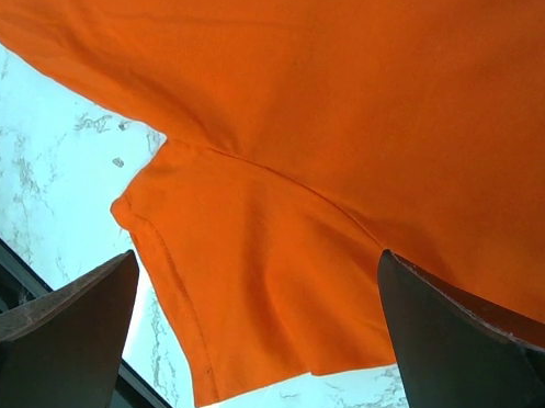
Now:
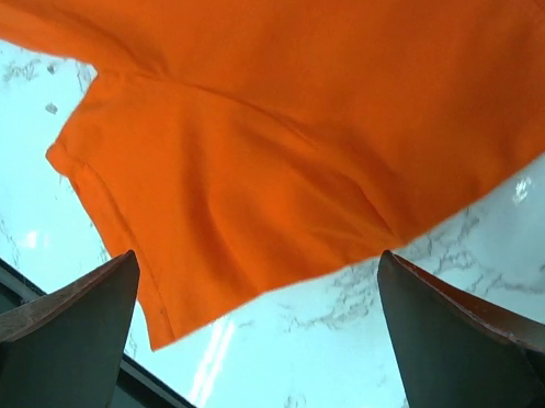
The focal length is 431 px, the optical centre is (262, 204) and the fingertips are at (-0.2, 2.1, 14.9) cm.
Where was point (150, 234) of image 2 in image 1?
[204, 296]
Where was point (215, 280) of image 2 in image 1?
[265, 351]
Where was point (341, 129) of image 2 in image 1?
[408, 231]
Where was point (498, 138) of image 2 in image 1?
out of view
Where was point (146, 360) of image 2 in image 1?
out of view
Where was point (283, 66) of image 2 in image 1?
[354, 161]
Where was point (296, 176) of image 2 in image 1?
[357, 268]
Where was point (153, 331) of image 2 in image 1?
[198, 389]
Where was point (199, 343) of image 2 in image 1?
out of view
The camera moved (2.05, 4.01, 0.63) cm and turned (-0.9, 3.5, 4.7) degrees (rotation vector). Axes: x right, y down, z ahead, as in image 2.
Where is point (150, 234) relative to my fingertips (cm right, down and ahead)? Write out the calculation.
In image 1: (204, 296)
Lens distortion: small
Without the rotation = (204, 296) rotated by (0.9, -3.5, -4.7) degrees = (185, 295)
Disparity in y = 295 - 234 = 61 px
Pixels from centre = 295 - 204 = 91 px
Depth = (focal length × move down - pixels from centre × move ahead) / disparity = (431 × 4.01 - 91 × 0.63) / 61 = (1728.31 - 57.33) / 61 = 1670.98 / 61 = 27.4 cm
Right of the camera = (x - centre x) × depth / focal length = (150 - 262) × 27.4 / 431 = -7.1 cm
Down from the camera = (y - centre y) × depth / focal length = (234 - 204) × 27.4 / 431 = 1.9 cm
Offset = (right, down, depth) - fingertips = (-7.1, 1.9, 27.4) - (-0.2, 2.1, 14.9) = (-6.9, -0.2, 12.5) cm
Would closing now pinch that exact spot? no
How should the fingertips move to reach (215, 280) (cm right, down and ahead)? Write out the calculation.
In image 1: (265, 351)
Lens distortion: small
Without the rotation = (265, 351) rotated by (0.9, -3.5, -4.7) degrees = (250, 344)
Disparity in y = 344 - 280 = 64 px
Pixels from centre = 344 - 204 = 140 px
Depth = (focal length × move down - pixels from centre × move ahead) / disparity = (431 × 4.01 - 140 × 0.63) / 64 = (1728.31 - 88.2) / 64 = 1640.11 / 64 = 25.6 cm
Right of the camera = (x - centre x) × depth / focal length = (215 - 262) × 25.6 / 431 = -2.8 cm
Down from the camera = (y - centre y) × depth / focal length = (280 - 204) × 25.6 / 431 = 4.5 cm
Offset = (right, down, depth) - fingertips = (-2.8, 4.5, 25.6) - (-0.2, 2.1, 14.9) = (-2.6, 2.4, 10.7) cm
Would closing now pinch that exact spot? no
